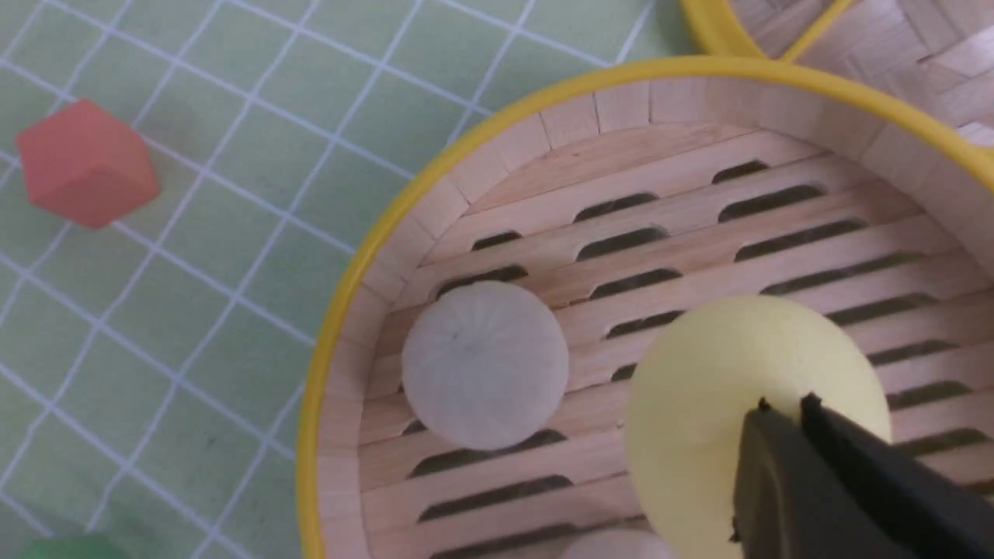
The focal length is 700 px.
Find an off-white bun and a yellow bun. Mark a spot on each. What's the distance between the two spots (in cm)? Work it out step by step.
Off-white bun: at (484, 358), depth ≈ 20.5 cm
Yellow bun: at (754, 348), depth ≈ 12.5 cm
Difference in the image plane ≈ 5.2 cm
Depth difference = 20.5 - 12.5 = 8.0 cm
Total distance = √(difference in the image plane² + depth difference²) = √(5.2² + 8.0²) = 9.5 cm
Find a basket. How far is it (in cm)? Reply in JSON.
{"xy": [685, 181], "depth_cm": 24.7}
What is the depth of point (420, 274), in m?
0.256
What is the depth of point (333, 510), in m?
0.212
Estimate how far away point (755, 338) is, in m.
0.126
